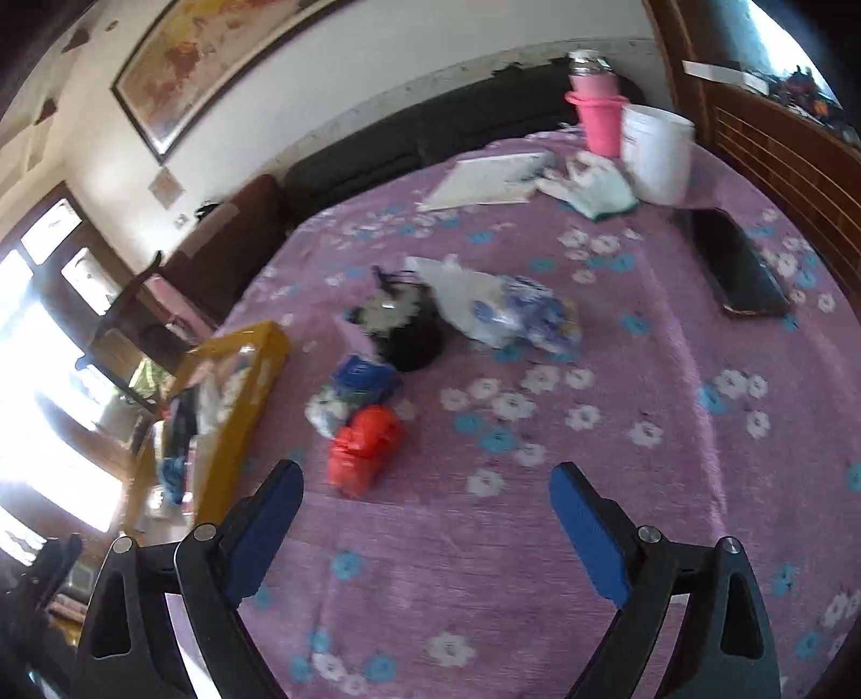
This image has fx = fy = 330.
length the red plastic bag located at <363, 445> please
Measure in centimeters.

I'd say 6.6cm.

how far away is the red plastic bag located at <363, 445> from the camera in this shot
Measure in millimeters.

Maybe 214mm.

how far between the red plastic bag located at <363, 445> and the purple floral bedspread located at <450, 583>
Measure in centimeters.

Somewhere around 10.6cm.

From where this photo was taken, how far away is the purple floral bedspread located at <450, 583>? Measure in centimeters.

Maybe 16.4cm.

